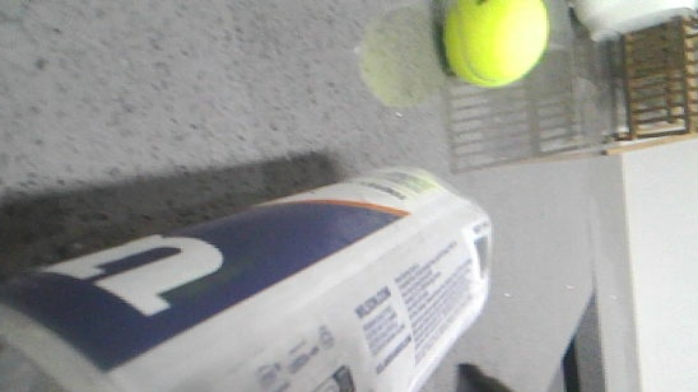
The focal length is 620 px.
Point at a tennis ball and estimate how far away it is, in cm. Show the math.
Location: (496, 38)
Endpoints: (445, 43), (547, 43)
Span in the image = 547 − 445 = 102 px
Real span ≈ 6.5 cm
Distance = focal length × real span / span in the image = 620 × 6.5 / 102 = 39.5 cm
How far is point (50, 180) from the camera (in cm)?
15.6
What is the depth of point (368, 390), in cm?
13.2
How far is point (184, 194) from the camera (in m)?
0.196
